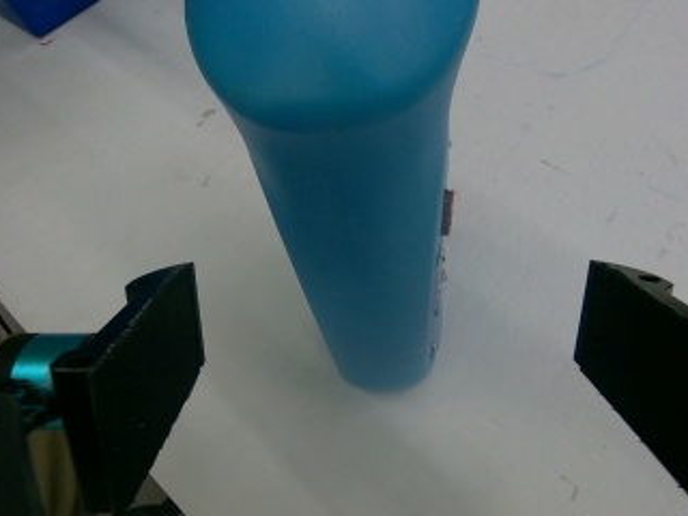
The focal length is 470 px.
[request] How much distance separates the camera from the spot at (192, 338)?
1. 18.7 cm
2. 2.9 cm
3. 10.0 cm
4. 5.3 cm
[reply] 3. 10.0 cm
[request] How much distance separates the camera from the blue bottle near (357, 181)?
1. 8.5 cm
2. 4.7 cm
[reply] 1. 8.5 cm
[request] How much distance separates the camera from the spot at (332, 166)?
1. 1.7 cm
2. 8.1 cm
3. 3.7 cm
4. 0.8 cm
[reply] 2. 8.1 cm
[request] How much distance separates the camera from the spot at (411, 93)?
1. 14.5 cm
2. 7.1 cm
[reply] 2. 7.1 cm
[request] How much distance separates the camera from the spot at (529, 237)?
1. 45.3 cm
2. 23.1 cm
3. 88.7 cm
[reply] 2. 23.1 cm
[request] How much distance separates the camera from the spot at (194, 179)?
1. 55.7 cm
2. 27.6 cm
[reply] 2. 27.6 cm
